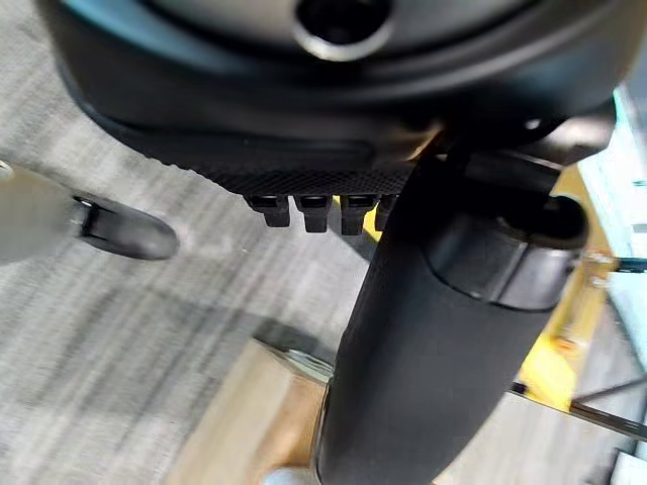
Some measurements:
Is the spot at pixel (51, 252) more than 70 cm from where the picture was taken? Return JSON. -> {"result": false}
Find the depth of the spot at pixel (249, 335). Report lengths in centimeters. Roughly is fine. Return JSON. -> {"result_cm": 57}
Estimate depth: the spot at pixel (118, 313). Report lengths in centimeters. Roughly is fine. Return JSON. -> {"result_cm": 47}
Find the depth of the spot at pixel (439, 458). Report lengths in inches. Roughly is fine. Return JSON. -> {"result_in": 3}
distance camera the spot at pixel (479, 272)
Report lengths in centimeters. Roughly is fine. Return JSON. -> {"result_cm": 6}
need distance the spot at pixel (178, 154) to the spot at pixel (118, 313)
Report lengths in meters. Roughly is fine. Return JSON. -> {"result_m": 0.52}
